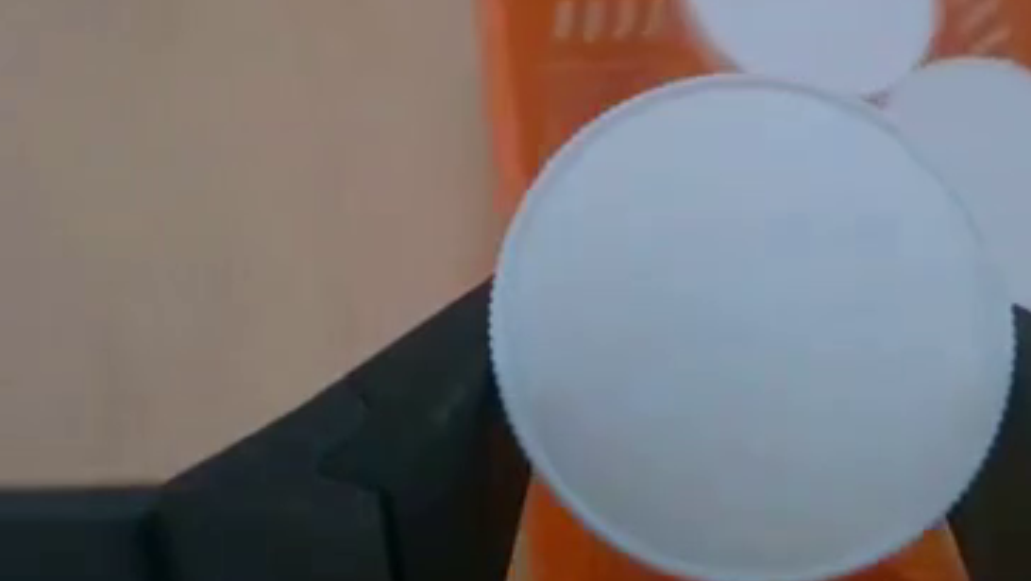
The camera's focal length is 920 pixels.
The depth of the white cap at x=752, y=310 is 8.3 centimeters.
The physical width of the white cap at x=752, y=310 comes out to 4.5 centimeters.
